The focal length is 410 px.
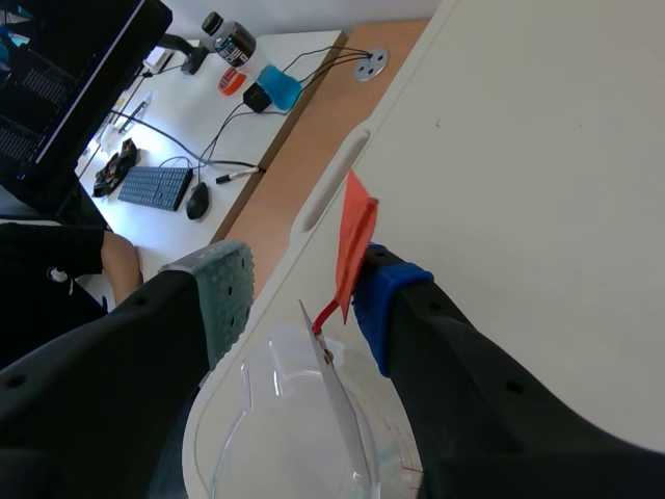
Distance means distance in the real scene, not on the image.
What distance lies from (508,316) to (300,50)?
0.90m

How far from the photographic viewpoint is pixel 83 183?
5.230 ft

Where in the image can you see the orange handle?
(355, 234)

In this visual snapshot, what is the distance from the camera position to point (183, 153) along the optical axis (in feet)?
3.65

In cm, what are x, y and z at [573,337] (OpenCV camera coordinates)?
(11.7, 4.5, 20.0)

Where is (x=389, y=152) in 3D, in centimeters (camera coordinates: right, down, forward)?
(4.1, -7.6, 32.6)

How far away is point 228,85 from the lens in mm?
1093

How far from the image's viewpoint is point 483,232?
251mm

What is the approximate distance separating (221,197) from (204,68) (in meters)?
0.64

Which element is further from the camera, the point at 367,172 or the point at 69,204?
the point at 69,204

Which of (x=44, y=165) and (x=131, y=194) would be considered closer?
(x=44, y=165)

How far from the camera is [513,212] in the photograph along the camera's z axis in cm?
24.4

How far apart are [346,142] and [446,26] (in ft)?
0.42

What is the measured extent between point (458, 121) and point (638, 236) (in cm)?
14.4

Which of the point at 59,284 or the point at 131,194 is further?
the point at 131,194

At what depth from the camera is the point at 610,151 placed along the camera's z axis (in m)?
0.22

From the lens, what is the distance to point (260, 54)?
0.80 metres

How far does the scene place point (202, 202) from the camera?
911mm
